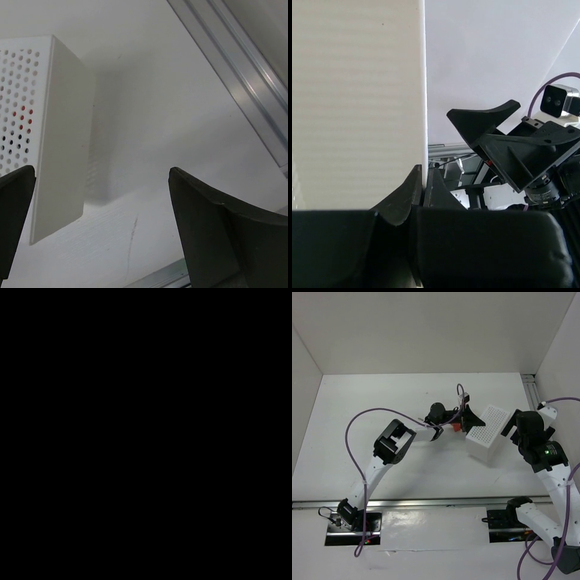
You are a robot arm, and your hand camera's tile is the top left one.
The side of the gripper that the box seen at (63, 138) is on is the left.
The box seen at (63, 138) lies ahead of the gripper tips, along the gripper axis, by 8.4 centimeters.
